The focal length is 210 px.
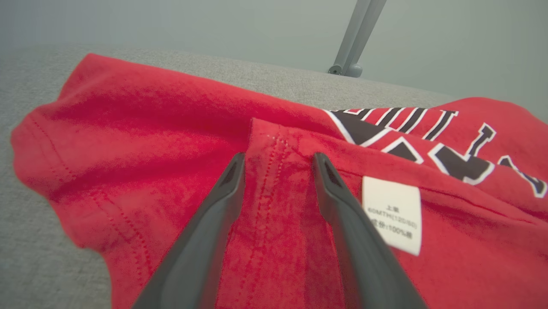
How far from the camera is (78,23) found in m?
0.46

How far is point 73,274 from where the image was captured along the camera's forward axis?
0.08 m

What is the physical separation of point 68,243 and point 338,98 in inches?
8.61

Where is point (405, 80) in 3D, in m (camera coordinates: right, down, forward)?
(0.386, -0.200, 0.605)

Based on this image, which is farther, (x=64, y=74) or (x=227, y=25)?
(x=227, y=25)

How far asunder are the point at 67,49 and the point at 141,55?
8.2cm

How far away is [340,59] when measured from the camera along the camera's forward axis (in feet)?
1.81

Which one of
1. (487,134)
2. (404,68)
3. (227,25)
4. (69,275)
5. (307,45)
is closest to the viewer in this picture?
(69,275)

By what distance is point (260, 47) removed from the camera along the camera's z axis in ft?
1.70

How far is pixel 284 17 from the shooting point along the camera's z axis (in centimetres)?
47.0

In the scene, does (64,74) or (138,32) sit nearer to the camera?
(64,74)

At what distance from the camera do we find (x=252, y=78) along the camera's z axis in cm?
21.0

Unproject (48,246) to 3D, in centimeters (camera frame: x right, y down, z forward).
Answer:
(-10.3, 4.5, 8.8)

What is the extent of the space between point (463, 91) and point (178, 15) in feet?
2.73

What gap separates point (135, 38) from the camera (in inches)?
19.36

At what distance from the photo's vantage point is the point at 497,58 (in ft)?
1.80

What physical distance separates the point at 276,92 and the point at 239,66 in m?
0.06

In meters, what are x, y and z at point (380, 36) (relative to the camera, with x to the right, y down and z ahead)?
(0.268, -0.281, 0.514)

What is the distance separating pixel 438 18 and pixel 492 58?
236 millimetres

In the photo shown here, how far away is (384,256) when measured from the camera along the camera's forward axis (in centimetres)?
6.0

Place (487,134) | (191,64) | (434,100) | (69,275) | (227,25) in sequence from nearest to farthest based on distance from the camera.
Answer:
(69,275)
(487,134)
(191,64)
(434,100)
(227,25)

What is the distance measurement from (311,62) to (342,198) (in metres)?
0.54
